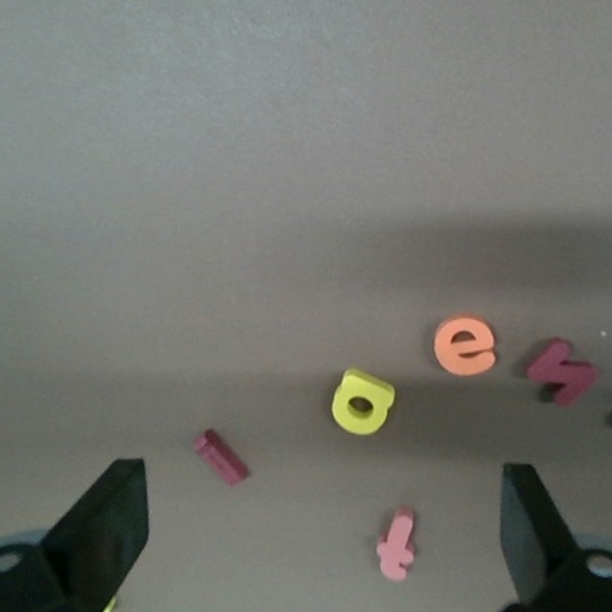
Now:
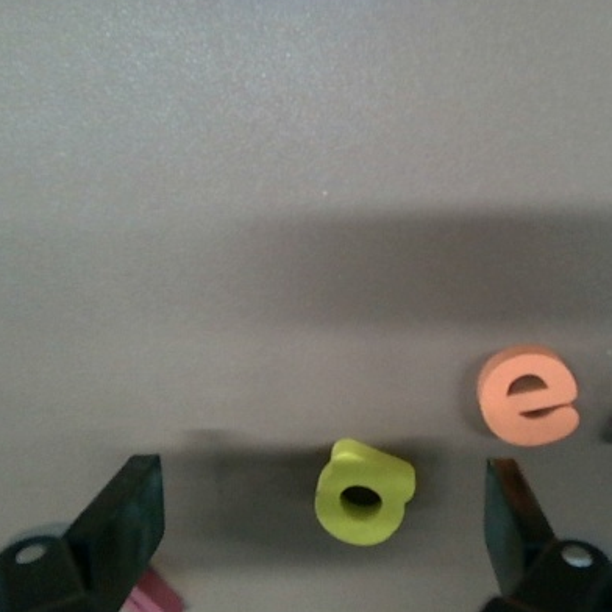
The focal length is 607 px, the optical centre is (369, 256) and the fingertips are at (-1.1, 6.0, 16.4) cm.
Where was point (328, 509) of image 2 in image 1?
[340, 411]
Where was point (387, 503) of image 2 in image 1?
[377, 408]
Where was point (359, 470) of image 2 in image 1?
[360, 388]
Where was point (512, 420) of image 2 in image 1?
[454, 359]
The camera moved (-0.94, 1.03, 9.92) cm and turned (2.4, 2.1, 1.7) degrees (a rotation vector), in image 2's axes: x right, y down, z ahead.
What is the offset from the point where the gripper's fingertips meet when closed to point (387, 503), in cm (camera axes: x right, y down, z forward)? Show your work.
Same point in image 1: (377, 408)
Lens distortion: small
With the camera's turn undone = (377, 408) rotated by (-2.4, -2.1, -1.7) degrees = (360, 435)
Disparity in y = 435 − 503 = -68 px
Pixels from centre = 435 − 256 = 179 px
Depth = (focal length × move down − pixels from centre × move ahead) ÷ disparity = (607 × 1.03 − 179 × 9.92) ÷ (-68) = (625.21 − 1775.68) ÷ (-68) = -1150.47 ÷ (-68) = 16.9 cm
Right of the camera = (x − centre x) × depth ÷ focal length = (387 − 369) × 16.9 ÷ 607 = 0.5 cm
Down from the camera = (y − centre y) × depth ÷ focal length = (503 − 256) × 16.9 ÷ 607 = 6.9 cm
Offset = (right, down, depth) − fingertips = (0.5, 6.9, 16.9) − (-1.1, 6.0, 16.4) = (1.6, 0.9, 0.5) cm
Would closing now pinch that exact spot? maybe
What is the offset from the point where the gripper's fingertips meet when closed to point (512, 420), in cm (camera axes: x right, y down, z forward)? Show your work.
Same point in image 1: (454, 359)
Lens distortion: small
With the camera's turn undone = (454, 359) rotated by (-2.4, -2.1, -1.7) degrees = (435, 383)
Disparity in x = 435 − 512 = -77 px
Pixels from centre = 435 − 369 = 66 px
Depth = (focal length × move right − pixels from centre × move ahead) ÷ disparity = (607 × (-0.94) − 66 × 9.92) ÷ (-77) = (-570.58 − 654.72) ÷ (-77) = -1225.3 ÷ (-77) = 15.9 cm
Right of the camera = (x − centre x) × depth ÷ focal length = (512 − 369) × 15.9 ÷ 607 = 3.7 cm
Down from the camera = (y − centre y) × depth ÷ focal length = (420 − 256) × 15.9 ÷ 607 = 4.3 cm
Offset = (right, down, depth) − fingertips = (3.7, 4.3, 15.9) − (-1.1, 6.0, 16.4) = (4.8, -1.7, -0.5) cm
Would closing now pinch that exact spot? maybe
